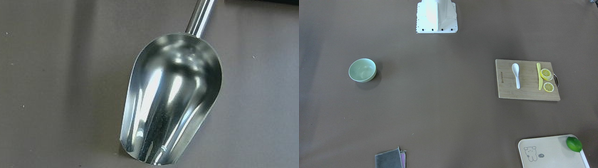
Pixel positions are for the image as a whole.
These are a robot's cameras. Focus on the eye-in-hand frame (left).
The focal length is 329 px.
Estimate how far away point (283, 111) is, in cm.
39.6
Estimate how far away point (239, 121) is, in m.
0.39
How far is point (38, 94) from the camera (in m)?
0.40
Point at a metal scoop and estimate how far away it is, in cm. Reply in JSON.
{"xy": [170, 105], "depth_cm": 38.0}
